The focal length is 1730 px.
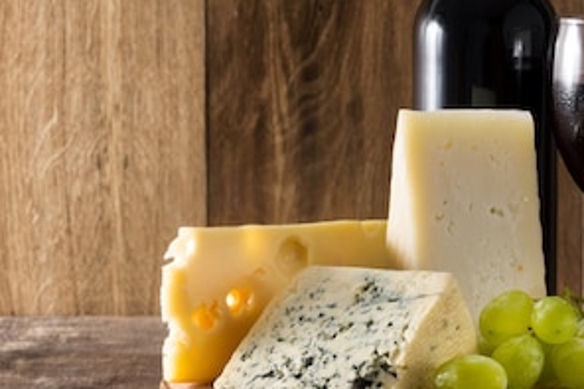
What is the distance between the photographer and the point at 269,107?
1557 mm

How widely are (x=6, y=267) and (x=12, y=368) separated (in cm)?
26

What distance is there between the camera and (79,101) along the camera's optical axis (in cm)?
156

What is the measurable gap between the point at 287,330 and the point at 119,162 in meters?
0.56

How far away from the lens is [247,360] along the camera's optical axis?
103 centimetres

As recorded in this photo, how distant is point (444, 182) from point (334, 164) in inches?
17.6

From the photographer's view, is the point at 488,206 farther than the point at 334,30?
No

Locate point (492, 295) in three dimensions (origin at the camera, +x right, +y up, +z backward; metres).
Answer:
(0.13, -0.06, -1.12)

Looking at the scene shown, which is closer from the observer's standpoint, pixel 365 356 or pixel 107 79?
pixel 365 356

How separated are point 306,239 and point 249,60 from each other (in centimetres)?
46

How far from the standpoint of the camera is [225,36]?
5.09 ft

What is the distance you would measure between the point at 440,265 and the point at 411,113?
0.10 m

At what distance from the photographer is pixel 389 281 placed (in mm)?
1042

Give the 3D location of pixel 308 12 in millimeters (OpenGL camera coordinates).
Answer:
(15, 163, -1550)

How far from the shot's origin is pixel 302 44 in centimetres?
155

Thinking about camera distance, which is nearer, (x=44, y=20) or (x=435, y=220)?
(x=435, y=220)

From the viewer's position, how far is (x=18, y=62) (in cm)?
156

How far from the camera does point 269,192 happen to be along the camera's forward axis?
1.57 meters

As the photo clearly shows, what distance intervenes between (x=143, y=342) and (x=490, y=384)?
21.1 inches

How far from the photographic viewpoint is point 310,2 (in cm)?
155

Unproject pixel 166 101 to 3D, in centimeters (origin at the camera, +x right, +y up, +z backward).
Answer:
(-11, 8, -156)
